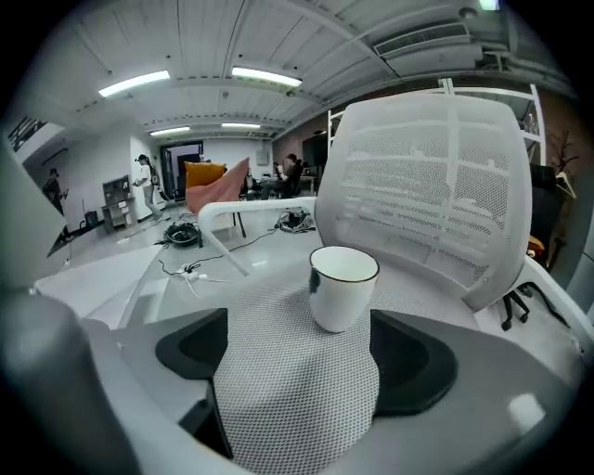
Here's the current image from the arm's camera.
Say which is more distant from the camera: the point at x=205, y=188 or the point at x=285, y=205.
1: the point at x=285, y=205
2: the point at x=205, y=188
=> 2
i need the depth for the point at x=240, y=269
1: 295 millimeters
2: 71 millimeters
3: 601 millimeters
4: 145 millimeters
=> 1
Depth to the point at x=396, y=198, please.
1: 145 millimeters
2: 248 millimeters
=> 2
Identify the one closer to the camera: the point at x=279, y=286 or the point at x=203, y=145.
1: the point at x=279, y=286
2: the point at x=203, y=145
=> 1
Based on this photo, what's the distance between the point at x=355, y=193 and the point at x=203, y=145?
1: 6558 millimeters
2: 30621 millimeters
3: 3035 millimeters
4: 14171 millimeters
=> 1
